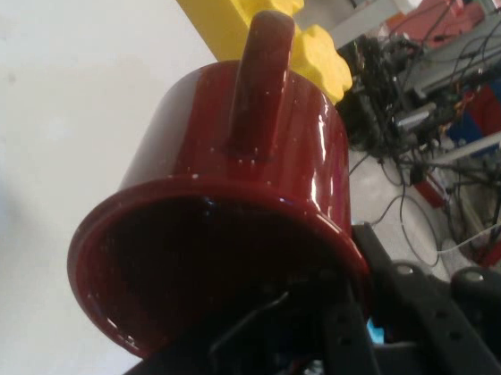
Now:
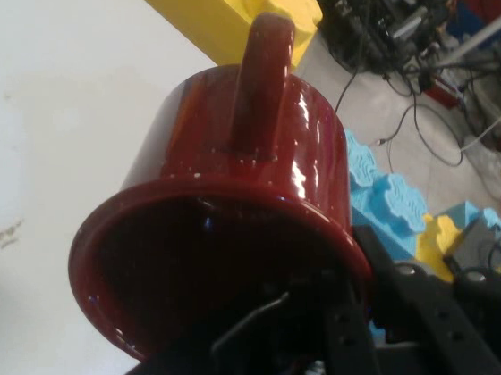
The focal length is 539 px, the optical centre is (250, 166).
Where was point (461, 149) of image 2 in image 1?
[438, 252]
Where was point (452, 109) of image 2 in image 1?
[436, 209]
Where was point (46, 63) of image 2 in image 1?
[67, 53]
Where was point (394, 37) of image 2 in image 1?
[398, 124]
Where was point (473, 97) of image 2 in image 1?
[458, 202]
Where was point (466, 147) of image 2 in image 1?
[444, 251]
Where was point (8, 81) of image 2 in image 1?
[18, 61]
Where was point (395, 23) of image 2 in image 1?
[402, 112]
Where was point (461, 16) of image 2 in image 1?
[461, 121]
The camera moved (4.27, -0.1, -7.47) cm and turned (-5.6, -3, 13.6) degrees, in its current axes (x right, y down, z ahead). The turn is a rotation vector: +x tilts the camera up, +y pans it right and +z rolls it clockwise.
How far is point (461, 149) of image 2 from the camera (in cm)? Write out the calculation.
Match in image 1: (438, 252)
Lens distortion: small
Corrected for the turn = (438, 252) rotated by (5.6, 3, -13.6) degrees = (478, 150)
Shift in x = 478 - 461 = 17 px
Pixels from centre = 478 - 250 = 228 px
Depth = (focal length * move right - pixels from centre * move ahead) / shift = (539 * 4.27 - 228 * (-7.47)) / 17 = (2301.53 - (-1703.16)) / 17 = 4004.69 / 17 = 235.6 cm
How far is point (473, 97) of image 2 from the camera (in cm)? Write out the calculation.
Match in image 1: (458, 202)
Lens distortion: small
Corrected for the turn = (458, 202) rotated by (5.6, 3, -13.6) degrees = (488, 95)
Shift in x = 488 - 473 = 15 px
Pixels from centre = 488 - 250 = 238 px
Depth = (focal length * move right - pixels from centre * move ahead) / shift = (539 * 4.27 - 238 * (-7.47)) / 15 = (2301.53 - (-1777.86)) / 15 = 4079.39 / 15 = 272.0 cm
